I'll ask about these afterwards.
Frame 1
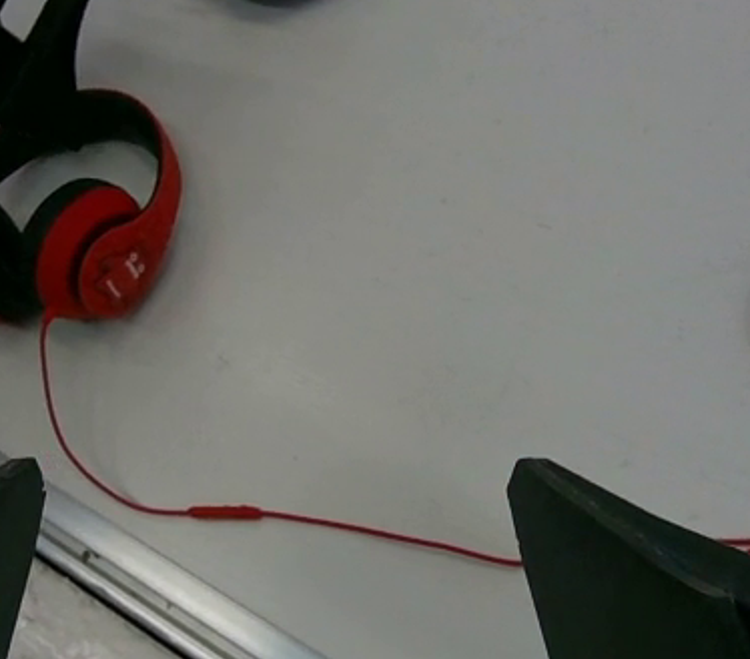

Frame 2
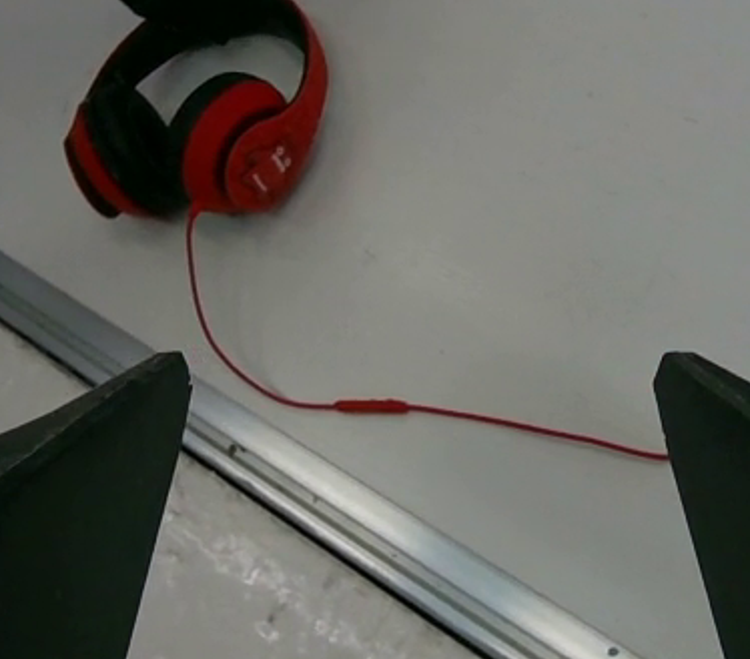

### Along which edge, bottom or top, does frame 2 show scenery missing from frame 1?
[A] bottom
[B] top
A

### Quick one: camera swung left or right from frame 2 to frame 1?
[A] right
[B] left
A

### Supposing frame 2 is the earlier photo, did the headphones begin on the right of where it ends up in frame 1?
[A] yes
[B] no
A

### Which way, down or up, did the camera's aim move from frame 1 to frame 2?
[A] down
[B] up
A

